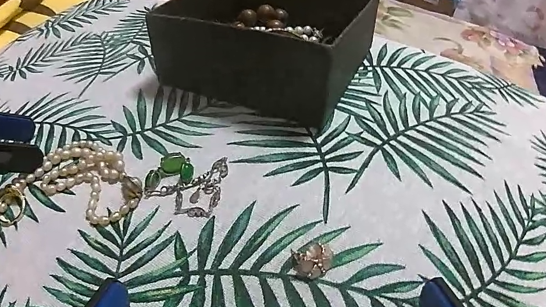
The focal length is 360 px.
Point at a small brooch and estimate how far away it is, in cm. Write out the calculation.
Position in the image: (311, 259)
Edge pixels: (291, 261), (331, 261)
Size in pixels = 331 - 291 = 40 px
Real size ≈ 1.7 cm
Depth = focal length * real size / size in pixels = 360 * 1.7 / 40 = 15.3 cm
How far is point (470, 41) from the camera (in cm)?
99.6
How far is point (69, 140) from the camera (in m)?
0.207
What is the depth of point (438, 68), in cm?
27.3
